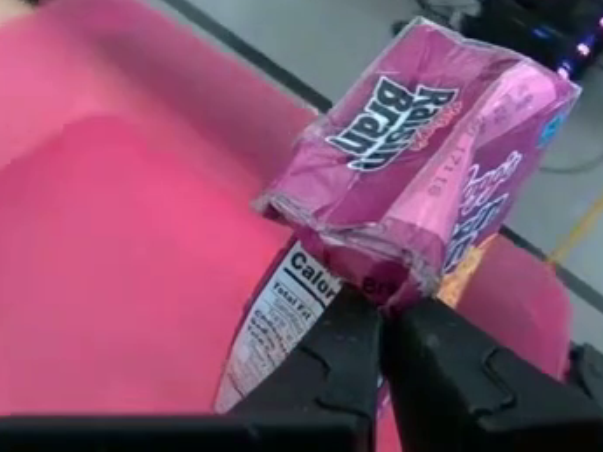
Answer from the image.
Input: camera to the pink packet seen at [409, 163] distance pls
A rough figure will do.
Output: 10 centimeters
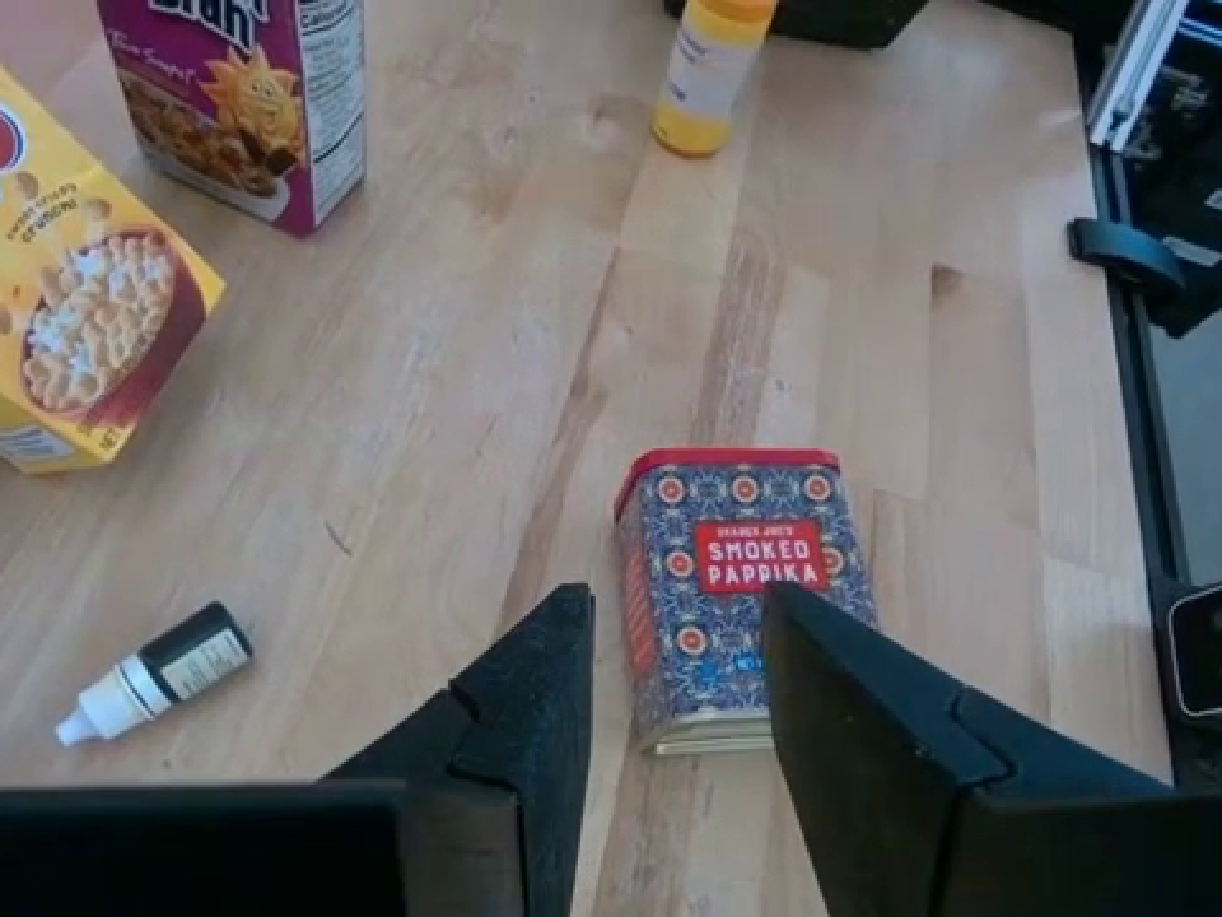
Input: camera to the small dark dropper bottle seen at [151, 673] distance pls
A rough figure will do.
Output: 21 centimeters
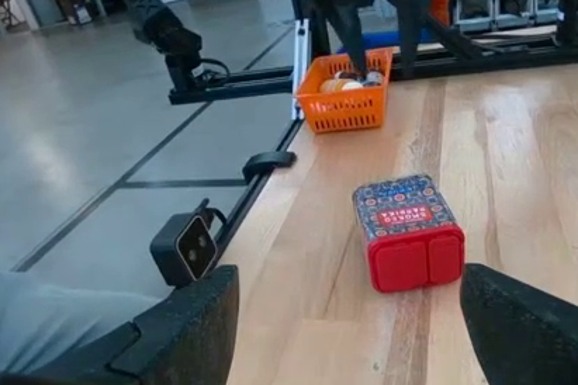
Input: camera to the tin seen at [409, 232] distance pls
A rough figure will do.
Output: 31 centimeters
